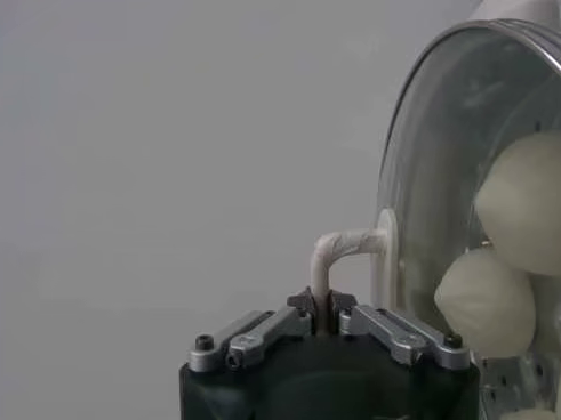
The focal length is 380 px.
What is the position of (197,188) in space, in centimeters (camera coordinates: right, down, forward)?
(-12.2, -3.1, 55.9)

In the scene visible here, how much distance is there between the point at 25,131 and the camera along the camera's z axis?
0.559 m

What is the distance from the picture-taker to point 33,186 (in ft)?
1.842

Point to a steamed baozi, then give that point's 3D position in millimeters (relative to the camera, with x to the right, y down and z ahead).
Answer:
(486, 303), at (124, 56, 220)

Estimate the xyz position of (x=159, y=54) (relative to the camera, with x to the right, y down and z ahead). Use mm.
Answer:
(-176, -227, 554)

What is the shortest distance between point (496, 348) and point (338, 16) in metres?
0.497

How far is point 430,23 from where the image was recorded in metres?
0.548

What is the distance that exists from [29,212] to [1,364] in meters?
0.227

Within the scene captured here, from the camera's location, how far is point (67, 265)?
56.2cm

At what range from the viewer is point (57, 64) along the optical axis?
1.825ft

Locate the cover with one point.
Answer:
(445, 147)

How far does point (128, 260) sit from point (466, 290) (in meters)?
0.474

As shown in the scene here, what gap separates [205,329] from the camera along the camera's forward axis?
55.5 centimetres

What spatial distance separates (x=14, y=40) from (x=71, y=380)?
0.500 meters

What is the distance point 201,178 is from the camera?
0.559m

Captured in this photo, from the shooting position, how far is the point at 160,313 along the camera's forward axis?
1.826ft
